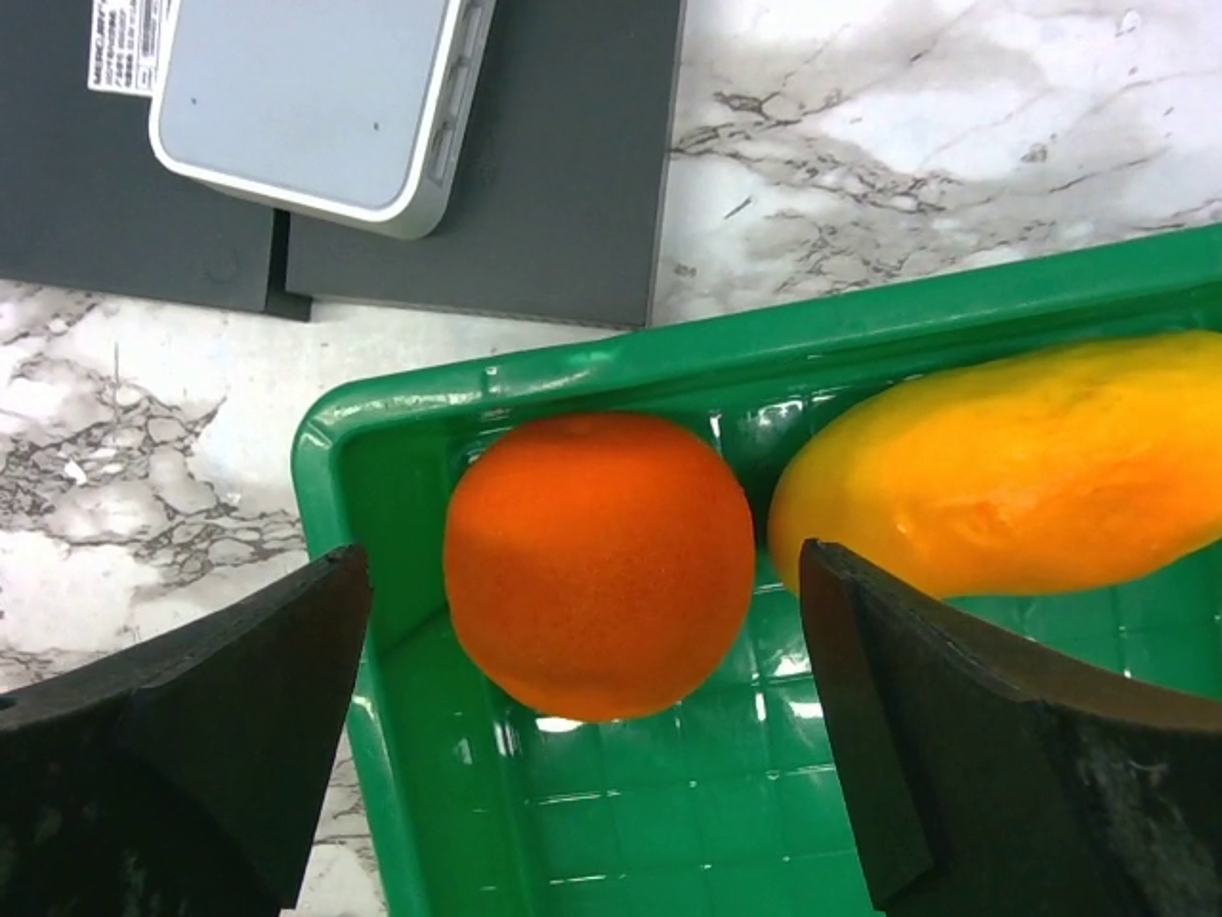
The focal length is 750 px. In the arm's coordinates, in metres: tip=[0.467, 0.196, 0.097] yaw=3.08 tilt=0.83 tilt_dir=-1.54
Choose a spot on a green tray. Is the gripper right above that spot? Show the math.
Green tray: pixel (694, 810)
Spot straight below the gripper: (590, 558)
Gap right in the image ≈ 0.019 m
Gap up in the image ≈ -0.091 m
Image right, in the arm's axes = (cos(yaw), sin(yaw)) = (cos(3.08), sin(3.08)) = (-0.998, 0.062)
Image up, in the arm's axes = (-sin(yaw), cos(yaw)) = (-0.062, -0.998)
Move = gap right * image right + gap up * image up = 0.019 * (-0.998, 0.062) + (-0.091) * (-0.062, -0.998) = (-0.013, 0.092) m
Goal = tip + move = (0.467, 0.196) + (-0.013, 0.092) = (0.454, 0.288) m
Distance to move = sqrt((-0.013)^2 + 0.092^2) = 0.093 m
Lined up (within 0.02 m)? 0.093 >= 0.02, so no
